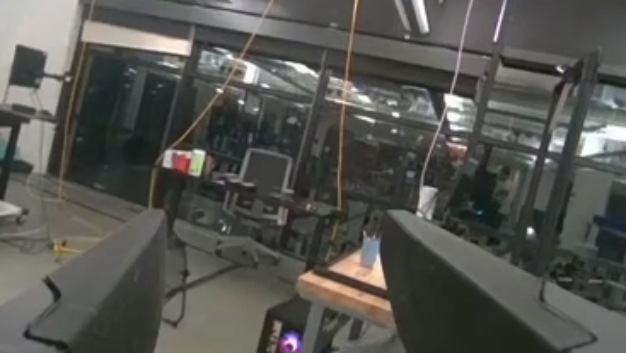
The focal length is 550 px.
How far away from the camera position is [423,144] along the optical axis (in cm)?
489.0

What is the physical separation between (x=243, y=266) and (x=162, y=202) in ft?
3.102

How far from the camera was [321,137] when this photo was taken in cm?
503.4

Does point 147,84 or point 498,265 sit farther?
point 147,84

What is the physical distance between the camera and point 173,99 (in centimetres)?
521.6

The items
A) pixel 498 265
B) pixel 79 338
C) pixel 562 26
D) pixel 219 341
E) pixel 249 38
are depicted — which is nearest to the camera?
pixel 79 338

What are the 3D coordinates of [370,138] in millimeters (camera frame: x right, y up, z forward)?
(491, 337, 4976)

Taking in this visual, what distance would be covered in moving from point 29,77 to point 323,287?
3.175 m

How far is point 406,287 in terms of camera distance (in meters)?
0.101

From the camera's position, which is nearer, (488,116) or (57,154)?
(488,116)

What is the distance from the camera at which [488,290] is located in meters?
0.079

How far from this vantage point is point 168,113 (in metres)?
5.220

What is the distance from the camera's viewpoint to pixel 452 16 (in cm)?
489.5

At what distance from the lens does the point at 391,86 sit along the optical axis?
4958 millimetres

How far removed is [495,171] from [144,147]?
10.357 ft

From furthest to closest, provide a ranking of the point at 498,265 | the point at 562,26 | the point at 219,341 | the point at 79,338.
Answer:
the point at 562,26
the point at 219,341
the point at 498,265
the point at 79,338

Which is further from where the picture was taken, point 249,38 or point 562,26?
point 249,38

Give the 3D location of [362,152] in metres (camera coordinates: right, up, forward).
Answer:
(0.417, 0.218, 4.986)

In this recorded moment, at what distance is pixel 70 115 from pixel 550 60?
4409 mm

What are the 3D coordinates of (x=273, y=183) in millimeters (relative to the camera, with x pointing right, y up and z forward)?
(-355, -55, 4836)

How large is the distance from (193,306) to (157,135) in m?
2.023

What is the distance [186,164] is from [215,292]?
3.606 ft

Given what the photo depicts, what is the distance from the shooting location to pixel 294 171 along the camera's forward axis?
493.3cm
